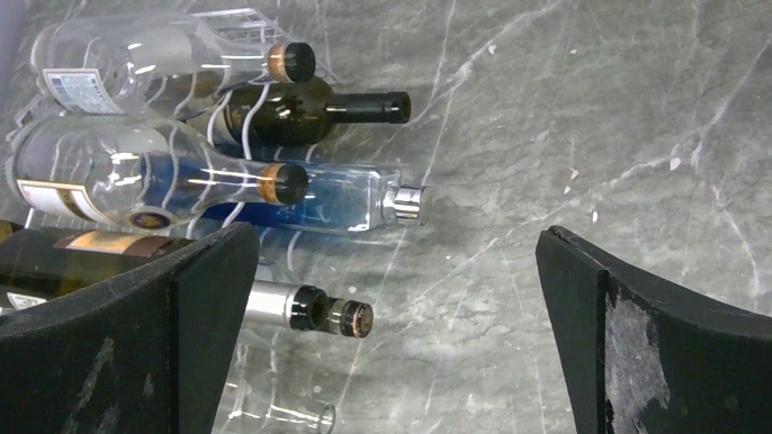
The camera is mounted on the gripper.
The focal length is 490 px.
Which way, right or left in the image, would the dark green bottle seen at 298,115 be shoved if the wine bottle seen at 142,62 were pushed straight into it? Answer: right
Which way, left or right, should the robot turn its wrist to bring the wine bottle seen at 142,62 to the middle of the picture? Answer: left
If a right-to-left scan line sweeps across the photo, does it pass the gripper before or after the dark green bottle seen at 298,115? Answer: before
